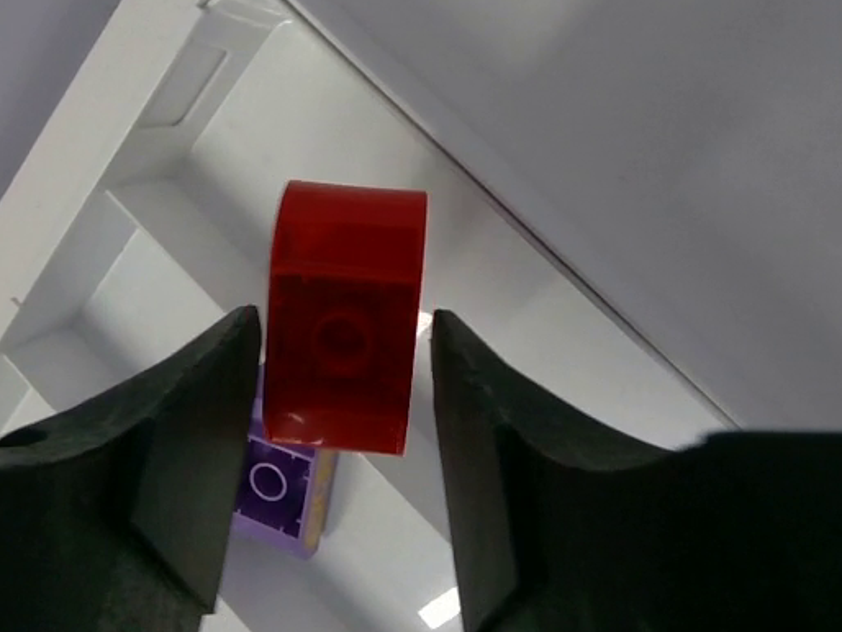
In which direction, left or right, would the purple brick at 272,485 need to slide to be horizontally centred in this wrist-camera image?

Right

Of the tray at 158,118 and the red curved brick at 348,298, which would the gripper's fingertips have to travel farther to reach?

The tray

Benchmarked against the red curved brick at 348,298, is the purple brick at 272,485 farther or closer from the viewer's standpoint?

Farther

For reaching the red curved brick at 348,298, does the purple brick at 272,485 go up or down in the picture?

Up

